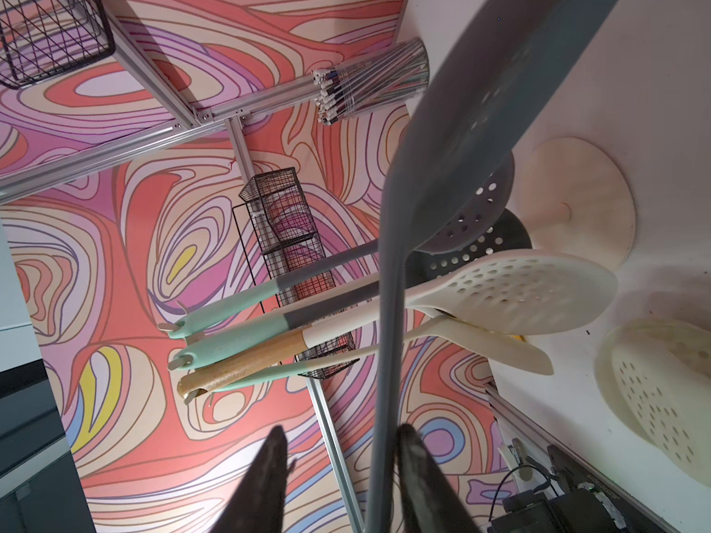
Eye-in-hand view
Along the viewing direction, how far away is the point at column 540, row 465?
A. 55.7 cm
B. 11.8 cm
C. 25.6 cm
A.

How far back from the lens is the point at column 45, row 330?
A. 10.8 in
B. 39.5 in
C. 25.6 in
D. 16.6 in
C.

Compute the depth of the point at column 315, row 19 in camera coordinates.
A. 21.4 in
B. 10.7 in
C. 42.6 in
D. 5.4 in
A.

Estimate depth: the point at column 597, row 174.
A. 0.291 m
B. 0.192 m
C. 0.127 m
A.

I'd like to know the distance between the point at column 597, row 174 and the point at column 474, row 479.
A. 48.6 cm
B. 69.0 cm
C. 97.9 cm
B.

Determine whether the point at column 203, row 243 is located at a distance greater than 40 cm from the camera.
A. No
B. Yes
B.

